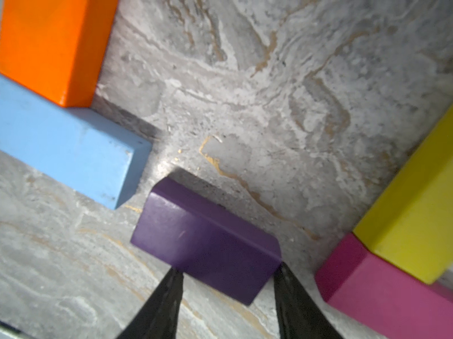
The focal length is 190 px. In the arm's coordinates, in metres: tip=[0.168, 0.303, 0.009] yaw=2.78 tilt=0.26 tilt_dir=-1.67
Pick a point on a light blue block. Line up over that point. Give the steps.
Light blue block: at (60, 141)
Going straight down, the gripper lands at: (232, 274)
Gap right in the image ≈ -0.067 m
Gap up in the image ≈ 0.062 m
Image right, in the arm's axes = (cos(yaw), sin(yaw)) = (cos(2.78), sin(2.78)) = (-0.935, 0.354)
Image up, in the arm's axes = (-sin(yaw), cos(yaw)) = (-0.354, -0.935)
Move = gap right * image right + gap up * image up = -0.067 * (-0.935, 0.354) + 0.062 * (-0.354, -0.935) = (0.041, -0.082) m
Goal = tip + move = (0.168, 0.303) + (0.041, -0.082) = (0.209, 0.221) m
Distance to move = sqrt(0.041^2 + (-0.082)^2) = 0.092 m
Lined up to begin with (within 0.02 m)? 0.092 >= 0.02, so no
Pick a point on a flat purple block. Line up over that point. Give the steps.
Flat purple block: at (204, 243)
Going straight down, the gripper lands at: (232, 274)
Gap right in the image ≈ -0.011 m
Gap up in the image ≈ 0.023 m
Image right, in the arm's axes = (cos(yaw), sin(yaw)) = (cos(2.78), sin(2.78)) = (-0.935, 0.354)
Image up, in the arm's axes = (-sin(yaw), cos(yaw)) = (-0.354, -0.935)
Move = gap right * image right + gap up * image up = -0.011 * (-0.935, 0.354) + 0.023 * (-0.354, -0.935) = (0.002, -0.025) m
Goal = tip + move = (0.168, 0.303) + (0.002, -0.025) = (0.170, 0.278) m
Distance to move = sqrt(0.002^2 + (-0.025)^2) = 0.025 m
Lined up to begin with (within 0.02 m)? 0.025 >= 0.02, so no
